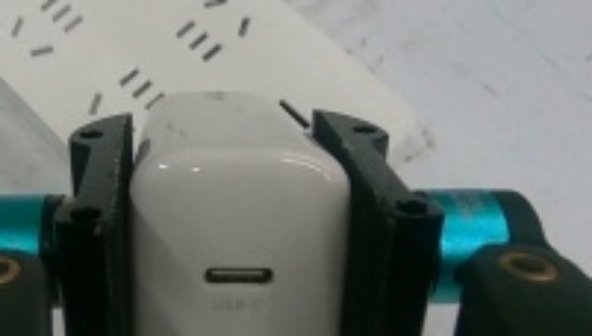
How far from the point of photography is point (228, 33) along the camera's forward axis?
0.698 feet

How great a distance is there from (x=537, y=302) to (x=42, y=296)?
0.179ft

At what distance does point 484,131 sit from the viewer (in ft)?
0.793

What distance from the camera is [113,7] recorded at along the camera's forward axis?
213 mm

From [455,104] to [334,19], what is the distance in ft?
0.179

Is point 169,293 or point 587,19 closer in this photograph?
point 169,293

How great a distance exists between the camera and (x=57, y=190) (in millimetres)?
217

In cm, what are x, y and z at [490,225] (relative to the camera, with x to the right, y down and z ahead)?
(2.6, 0.8, 9.5)

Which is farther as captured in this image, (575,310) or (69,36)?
(69,36)

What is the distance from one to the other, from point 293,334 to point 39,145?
6.30 inches

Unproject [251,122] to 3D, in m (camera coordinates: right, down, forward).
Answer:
(-0.007, -0.007, 0.099)

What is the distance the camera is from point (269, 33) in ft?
0.702

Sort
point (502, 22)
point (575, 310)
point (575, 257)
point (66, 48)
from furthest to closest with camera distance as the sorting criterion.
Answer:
point (502, 22) > point (575, 257) > point (66, 48) > point (575, 310)

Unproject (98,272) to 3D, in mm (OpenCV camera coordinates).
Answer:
(-25, 13, 78)

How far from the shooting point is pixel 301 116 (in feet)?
0.667

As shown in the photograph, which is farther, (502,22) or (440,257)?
(502,22)

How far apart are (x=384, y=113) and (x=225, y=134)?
0.390 ft

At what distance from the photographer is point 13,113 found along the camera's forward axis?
22.6 cm

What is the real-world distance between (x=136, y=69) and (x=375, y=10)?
100 millimetres

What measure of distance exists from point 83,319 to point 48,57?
14.7 cm

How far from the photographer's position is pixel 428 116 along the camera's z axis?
242 millimetres

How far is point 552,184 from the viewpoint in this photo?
0.236 m

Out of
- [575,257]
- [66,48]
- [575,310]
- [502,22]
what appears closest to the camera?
[575,310]
